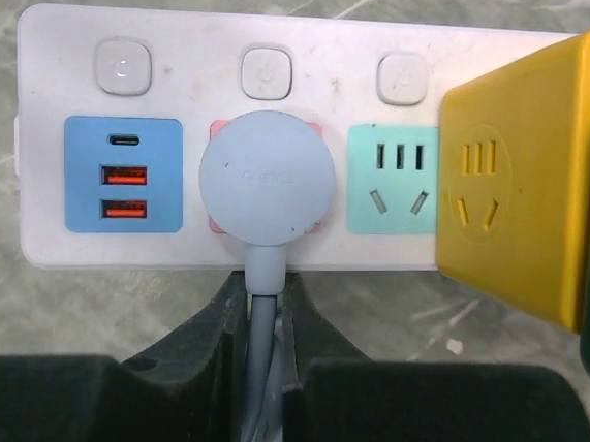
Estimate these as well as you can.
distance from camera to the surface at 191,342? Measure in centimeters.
8.5 cm
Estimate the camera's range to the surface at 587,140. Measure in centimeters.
8.4 cm
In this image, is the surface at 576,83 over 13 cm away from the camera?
no
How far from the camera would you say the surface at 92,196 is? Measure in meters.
0.127 m
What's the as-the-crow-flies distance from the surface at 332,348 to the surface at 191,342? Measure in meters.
0.027 m
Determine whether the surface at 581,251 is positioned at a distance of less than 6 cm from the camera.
no
